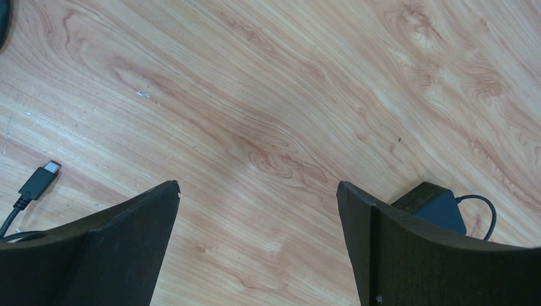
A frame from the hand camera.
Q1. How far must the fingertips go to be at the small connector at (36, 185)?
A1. The distance separating the small connector at (36, 185) from the fingertips is 6.8 inches.

